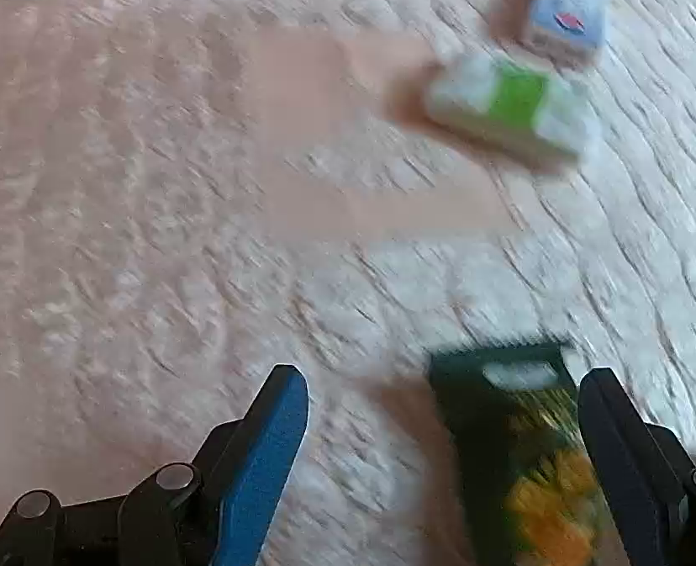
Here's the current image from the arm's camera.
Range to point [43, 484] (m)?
About 0.139 m.
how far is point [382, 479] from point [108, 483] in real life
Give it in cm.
About 8.6 cm.
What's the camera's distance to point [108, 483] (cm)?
About 14.2 cm.
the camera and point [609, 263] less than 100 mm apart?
No.
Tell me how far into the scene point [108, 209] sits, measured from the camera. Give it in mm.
About 189 mm.
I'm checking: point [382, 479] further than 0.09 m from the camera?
Yes.
